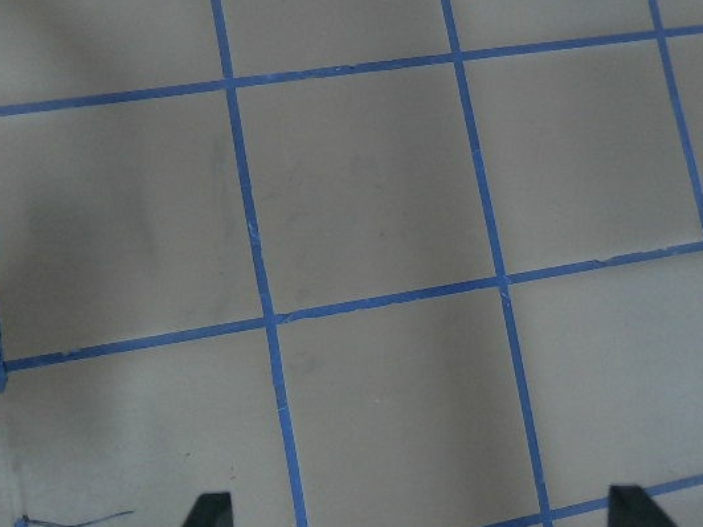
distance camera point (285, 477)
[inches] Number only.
22.9

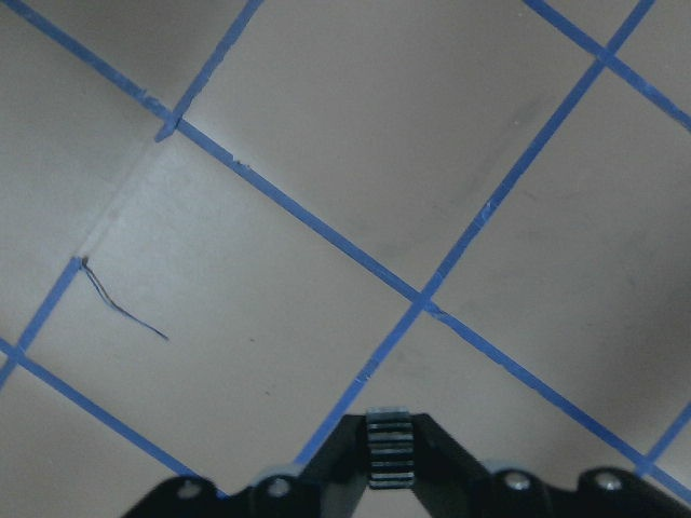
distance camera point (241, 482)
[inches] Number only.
17.2

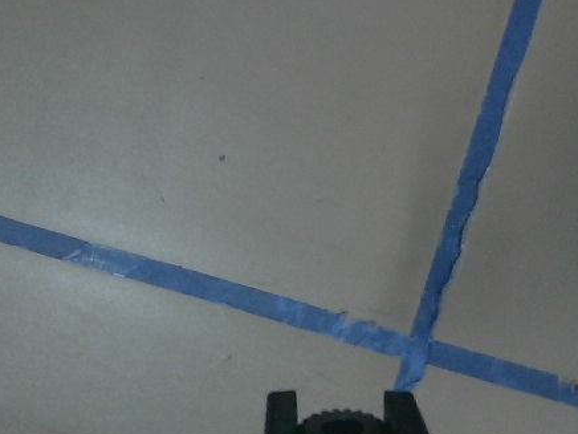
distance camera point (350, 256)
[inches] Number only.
9.4

